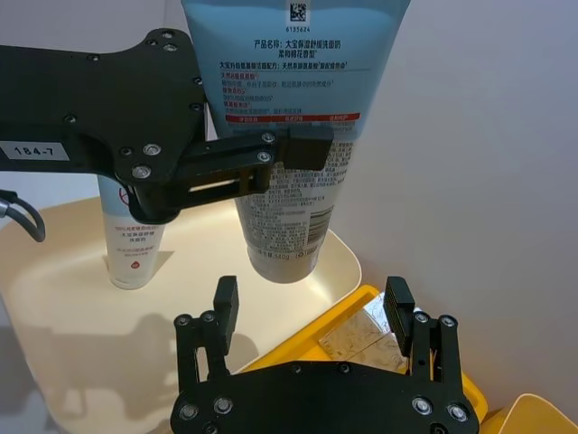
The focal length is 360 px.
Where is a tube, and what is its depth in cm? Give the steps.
Position in the image: (133, 241)
Endpoints: (105, 233), (163, 226)
Apparent size = sqrt((163 - 105)**2 + (233 - 226)**2) = 58 px
Actual size ~ 5.7 cm
Distance = focal length * actual size / apparent size = 360 * 5.7 / 58 = 35.4 cm
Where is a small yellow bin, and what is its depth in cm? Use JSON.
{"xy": [302, 347], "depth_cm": 37.1}
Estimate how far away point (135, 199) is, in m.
0.12
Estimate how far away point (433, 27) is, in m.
0.33
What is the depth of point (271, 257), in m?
0.19
